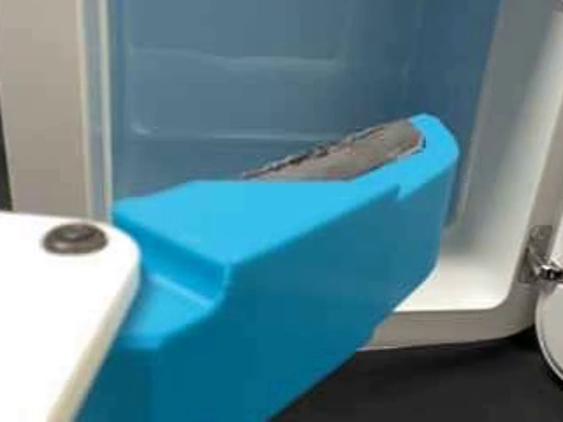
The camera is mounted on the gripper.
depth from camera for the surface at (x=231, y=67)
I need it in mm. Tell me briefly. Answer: Roughly 524 mm.
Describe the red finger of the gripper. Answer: The gripper's finger is blue, not red, with a worn grey pad along its top edge.
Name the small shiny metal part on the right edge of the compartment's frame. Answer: a metal hinge
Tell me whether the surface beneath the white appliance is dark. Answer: Yes, the surface beneath it is dark.
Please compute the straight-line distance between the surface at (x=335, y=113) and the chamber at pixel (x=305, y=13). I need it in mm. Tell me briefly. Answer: Around 73 mm, point to point.
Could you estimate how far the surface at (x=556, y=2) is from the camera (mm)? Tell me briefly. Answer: Close to 344 mm.
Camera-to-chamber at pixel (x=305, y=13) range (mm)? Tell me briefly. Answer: 513 mm from the camera.
